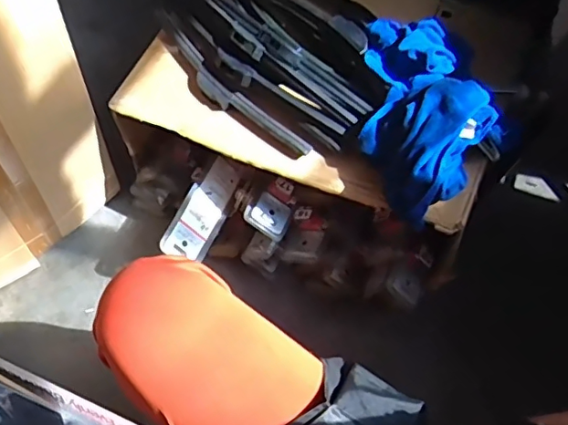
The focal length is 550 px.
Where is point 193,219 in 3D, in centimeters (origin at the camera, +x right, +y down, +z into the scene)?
(-14.0, 1.2, 82.8)

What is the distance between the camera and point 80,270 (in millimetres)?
920

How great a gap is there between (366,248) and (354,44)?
304 mm

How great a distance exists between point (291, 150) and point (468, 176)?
22.9cm

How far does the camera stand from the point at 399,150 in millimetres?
700

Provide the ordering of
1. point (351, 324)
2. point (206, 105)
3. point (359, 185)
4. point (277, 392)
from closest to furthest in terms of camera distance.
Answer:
point (277, 392)
point (359, 185)
point (206, 105)
point (351, 324)

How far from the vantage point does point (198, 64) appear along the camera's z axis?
0.823 meters

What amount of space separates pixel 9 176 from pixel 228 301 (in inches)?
18.49

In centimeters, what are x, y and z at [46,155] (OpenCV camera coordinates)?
(-34.9, -8.3, 78.5)

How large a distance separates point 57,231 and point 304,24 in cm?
51.9

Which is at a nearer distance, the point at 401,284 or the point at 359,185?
the point at 359,185

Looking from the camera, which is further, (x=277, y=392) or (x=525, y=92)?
(x=525, y=92)

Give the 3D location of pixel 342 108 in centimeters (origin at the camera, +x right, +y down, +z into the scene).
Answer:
(7.8, -13.8, 76.2)

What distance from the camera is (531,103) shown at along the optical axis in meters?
0.920

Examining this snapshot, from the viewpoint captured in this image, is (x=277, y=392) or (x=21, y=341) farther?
(x=21, y=341)

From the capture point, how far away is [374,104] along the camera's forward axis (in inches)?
30.47

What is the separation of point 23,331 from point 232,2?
61.9 centimetres

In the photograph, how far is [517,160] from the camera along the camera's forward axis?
3.468 ft

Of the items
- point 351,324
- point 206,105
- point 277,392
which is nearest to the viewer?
point 277,392

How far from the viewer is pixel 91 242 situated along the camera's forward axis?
945mm

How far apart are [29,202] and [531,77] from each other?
31.19 inches

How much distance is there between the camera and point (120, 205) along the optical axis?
38.99 inches

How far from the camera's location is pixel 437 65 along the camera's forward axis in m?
0.772
